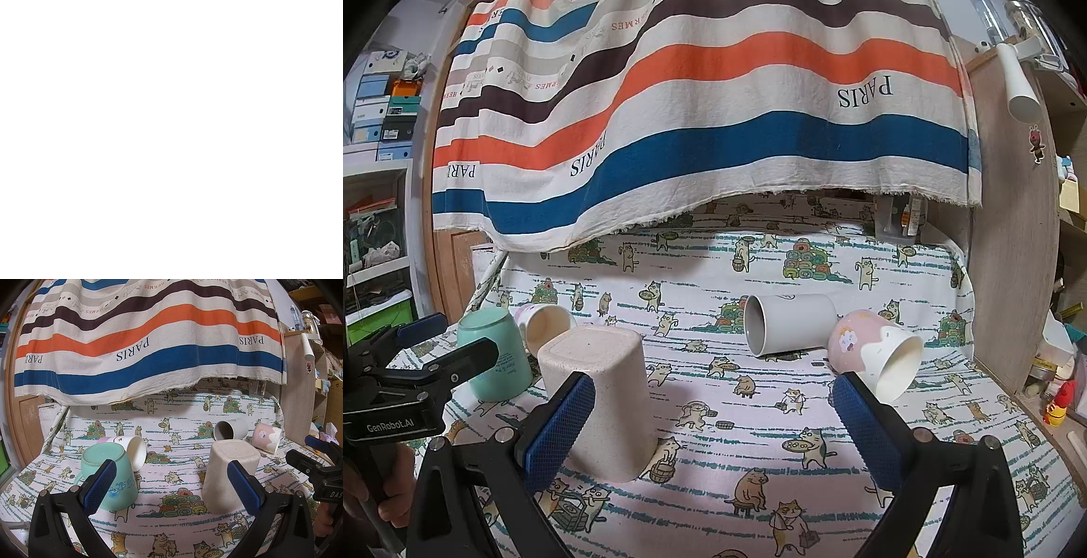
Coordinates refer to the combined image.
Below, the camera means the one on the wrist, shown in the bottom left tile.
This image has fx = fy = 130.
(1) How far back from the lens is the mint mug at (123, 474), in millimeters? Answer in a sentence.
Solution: Relative to the camera, the mint mug at (123, 474) sits at a depth of 167 millimeters.
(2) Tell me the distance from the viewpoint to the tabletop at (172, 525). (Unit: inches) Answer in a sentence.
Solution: Looking through the camera, the tabletop at (172, 525) is about 5.7 inches away.
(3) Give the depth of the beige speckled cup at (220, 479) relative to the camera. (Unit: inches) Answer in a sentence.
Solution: The distance from the camera to the beige speckled cup at (220, 479) is 5.8 inches.
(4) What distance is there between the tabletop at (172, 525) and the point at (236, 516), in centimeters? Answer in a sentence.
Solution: The distance separating the tabletop at (172, 525) and the point at (236, 516) is roughly 10.0 centimeters.
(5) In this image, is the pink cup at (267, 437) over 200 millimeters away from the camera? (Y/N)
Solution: Y
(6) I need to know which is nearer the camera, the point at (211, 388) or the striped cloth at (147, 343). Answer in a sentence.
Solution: Measured from the camera, the closer of the point at (211, 388) and the striped cloth at (147, 343) is the striped cloth at (147, 343).
